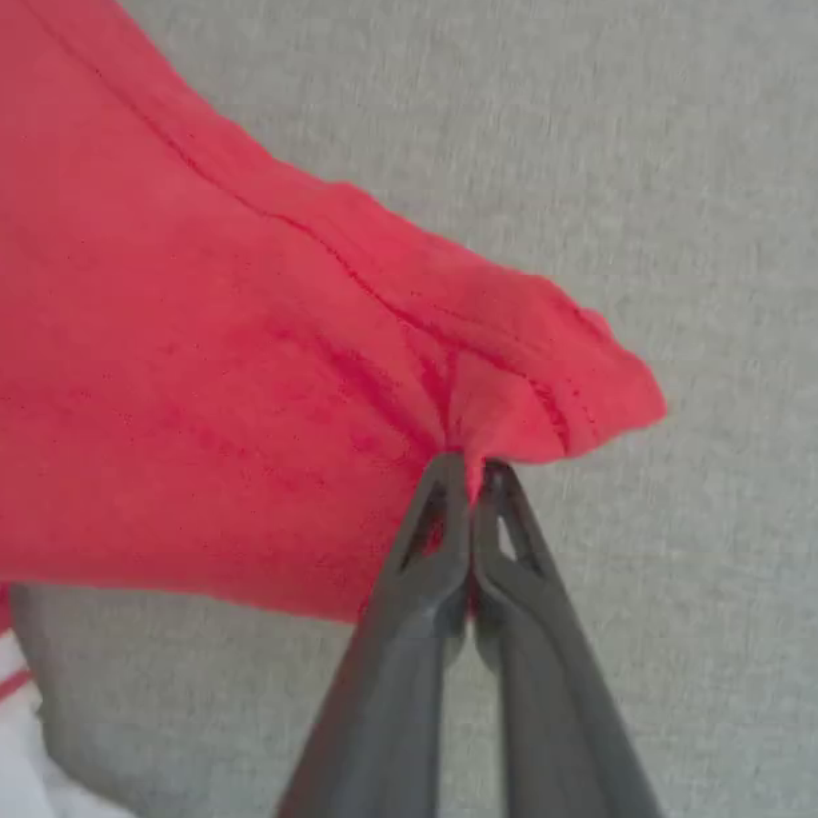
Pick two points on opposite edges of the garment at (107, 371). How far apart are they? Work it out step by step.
Actual span ≈ 14.7 cm
Edge pixels: (88, 583), (138, 30)
Span in the image = √((138 − 88)² + (583 − 30)²) = 555 px
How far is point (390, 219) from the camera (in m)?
0.17
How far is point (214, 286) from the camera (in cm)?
16.3
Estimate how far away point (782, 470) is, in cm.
19.1
